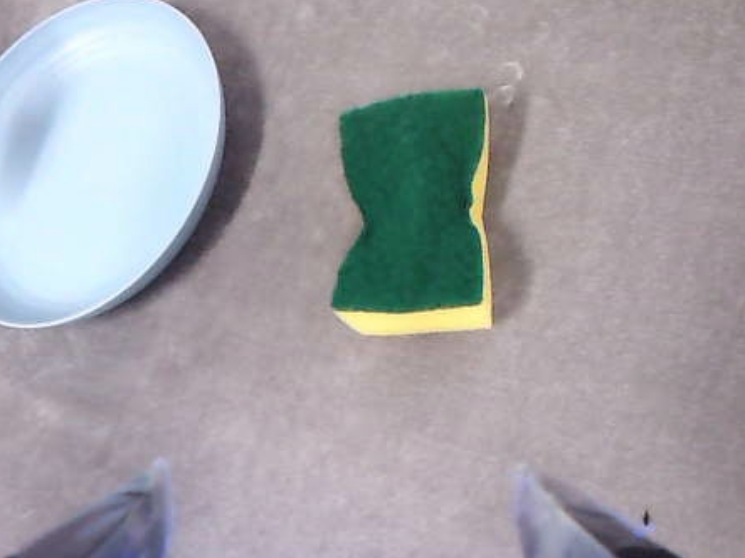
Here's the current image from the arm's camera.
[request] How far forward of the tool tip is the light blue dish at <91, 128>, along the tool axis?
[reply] 345 mm
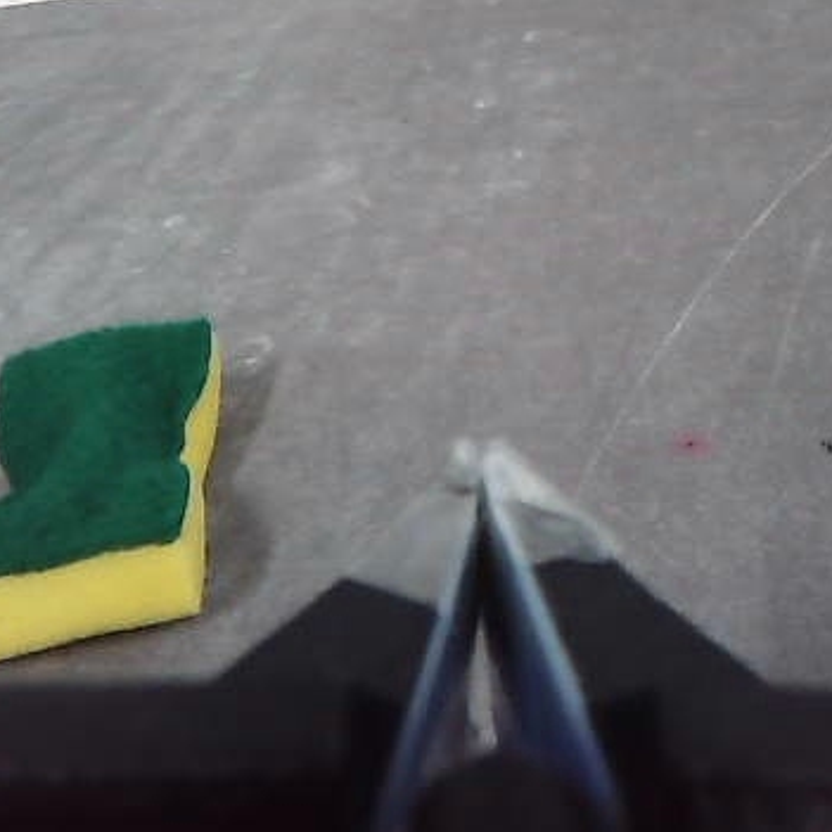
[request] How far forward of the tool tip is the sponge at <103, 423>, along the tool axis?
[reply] 153 mm
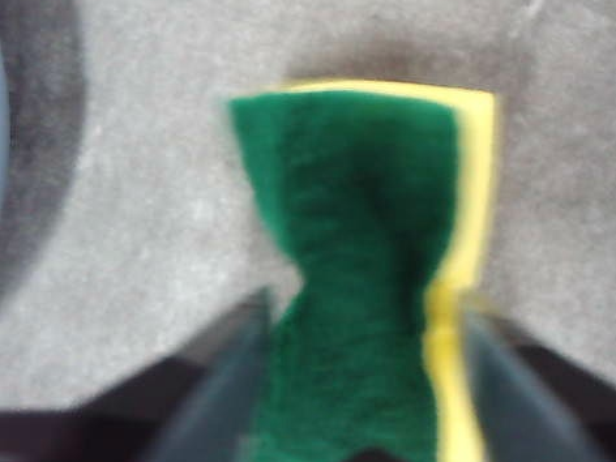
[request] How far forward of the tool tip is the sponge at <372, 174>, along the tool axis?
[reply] 21 mm
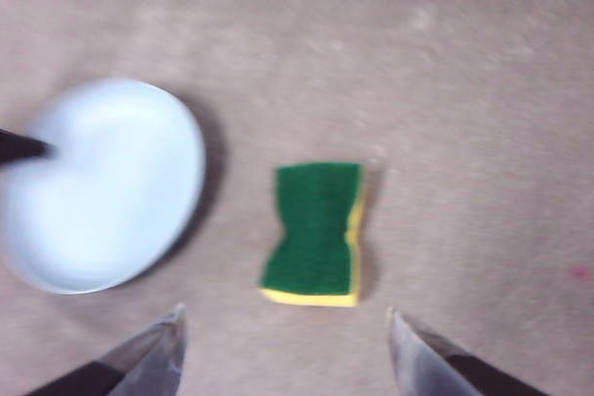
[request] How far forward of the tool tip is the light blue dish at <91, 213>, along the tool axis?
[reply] 277 mm
